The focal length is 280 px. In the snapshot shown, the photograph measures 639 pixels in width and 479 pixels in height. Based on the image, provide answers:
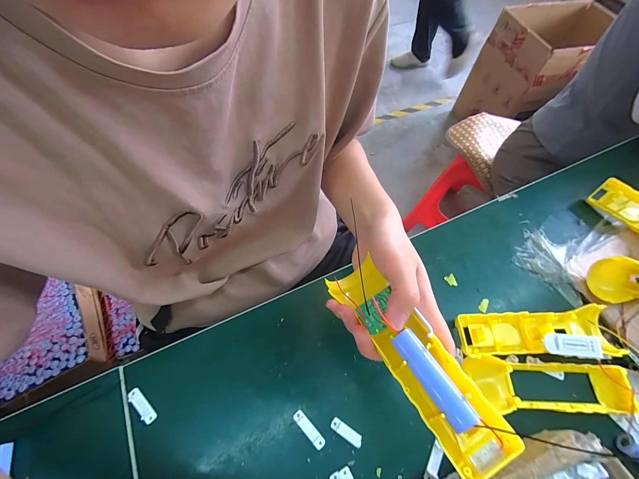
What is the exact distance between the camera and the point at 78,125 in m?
0.159

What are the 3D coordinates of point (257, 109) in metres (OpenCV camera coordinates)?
(-0.051, -0.106, 0.227)

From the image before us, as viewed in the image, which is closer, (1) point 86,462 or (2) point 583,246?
(1) point 86,462

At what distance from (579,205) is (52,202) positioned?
1.977 ft

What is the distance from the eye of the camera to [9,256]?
175 mm

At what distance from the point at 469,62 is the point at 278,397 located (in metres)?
2.072

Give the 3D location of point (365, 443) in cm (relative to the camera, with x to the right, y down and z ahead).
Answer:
(4.3, 19.4, 26.5)

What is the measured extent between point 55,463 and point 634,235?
708 millimetres

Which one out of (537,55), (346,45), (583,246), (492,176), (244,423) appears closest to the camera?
(346,45)

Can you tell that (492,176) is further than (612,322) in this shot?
Yes

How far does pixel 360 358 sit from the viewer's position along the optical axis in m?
0.301

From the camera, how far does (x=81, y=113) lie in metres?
0.155

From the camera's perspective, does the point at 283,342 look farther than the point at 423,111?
No

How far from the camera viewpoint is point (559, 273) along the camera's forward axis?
13.73 inches

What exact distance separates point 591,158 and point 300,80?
0.480 m

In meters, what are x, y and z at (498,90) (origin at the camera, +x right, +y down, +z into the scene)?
(0.861, -0.719, 1.342)

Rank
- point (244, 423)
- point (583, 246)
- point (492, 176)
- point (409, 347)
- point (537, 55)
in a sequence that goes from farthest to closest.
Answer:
1. point (537, 55)
2. point (492, 176)
3. point (583, 246)
4. point (244, 423)
5. point (409, 347)

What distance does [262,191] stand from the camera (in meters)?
0.291

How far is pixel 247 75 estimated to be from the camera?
20.4 centimetres

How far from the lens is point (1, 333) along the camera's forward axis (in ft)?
0.735

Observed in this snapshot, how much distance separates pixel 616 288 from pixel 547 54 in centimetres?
122.9

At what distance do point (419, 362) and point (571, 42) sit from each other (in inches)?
77.22

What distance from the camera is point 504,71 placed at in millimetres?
1305
